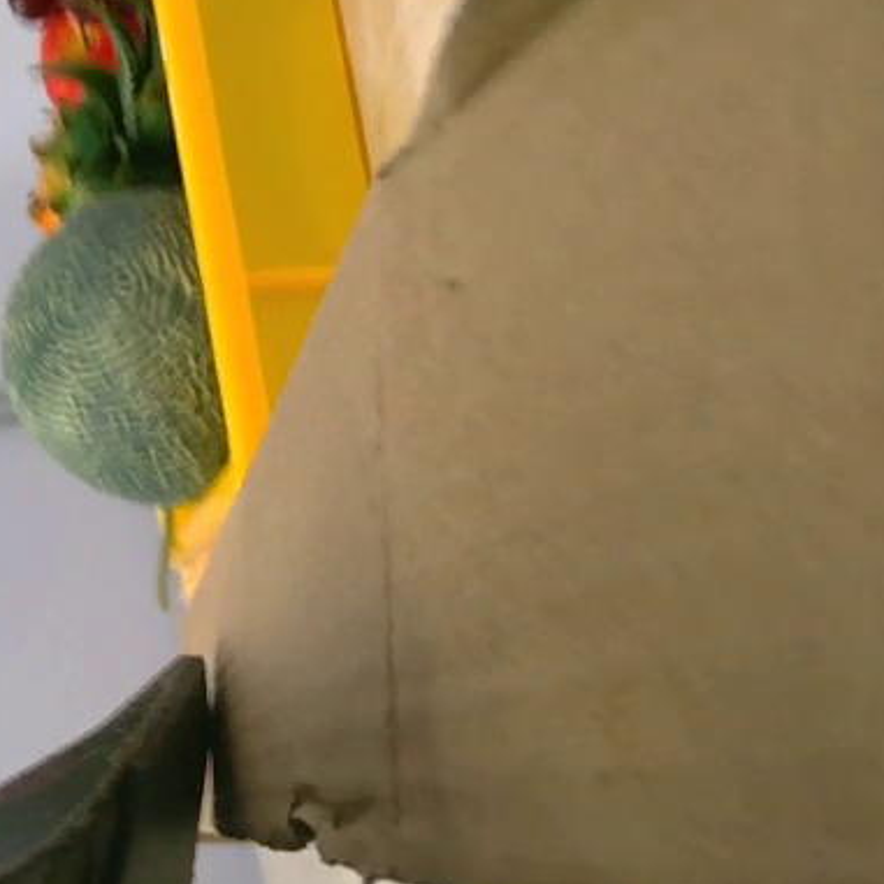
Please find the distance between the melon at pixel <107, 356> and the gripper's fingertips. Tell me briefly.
The Euclidean distance from the gripper fingertips to the melon at pixel <107, 356> is 19.1 cm.

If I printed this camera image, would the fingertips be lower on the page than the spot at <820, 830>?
No.

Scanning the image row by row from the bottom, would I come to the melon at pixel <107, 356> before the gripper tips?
No.

